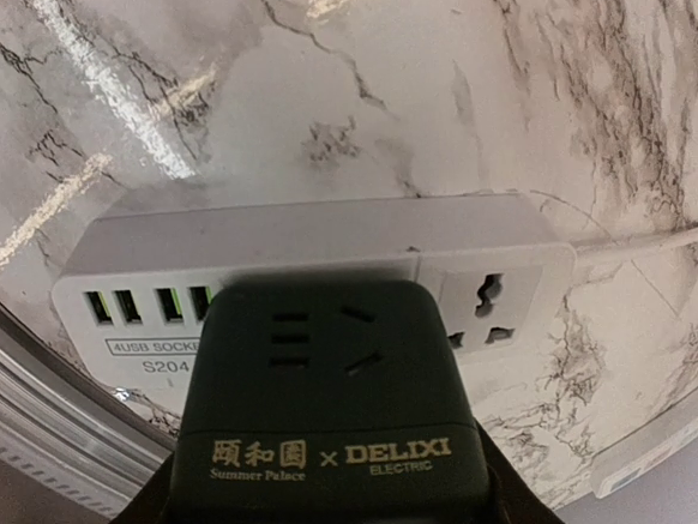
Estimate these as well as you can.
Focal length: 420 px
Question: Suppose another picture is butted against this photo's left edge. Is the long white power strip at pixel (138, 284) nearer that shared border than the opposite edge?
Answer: Yes.

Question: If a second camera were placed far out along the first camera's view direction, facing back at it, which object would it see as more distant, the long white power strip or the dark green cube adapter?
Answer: The dark green cube adapter.

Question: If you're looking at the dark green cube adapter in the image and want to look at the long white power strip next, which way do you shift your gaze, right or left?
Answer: Left.

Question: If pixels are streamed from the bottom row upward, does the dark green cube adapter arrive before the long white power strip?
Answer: Yes.

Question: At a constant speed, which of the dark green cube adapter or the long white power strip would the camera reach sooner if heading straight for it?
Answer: The dark green cube adapter.

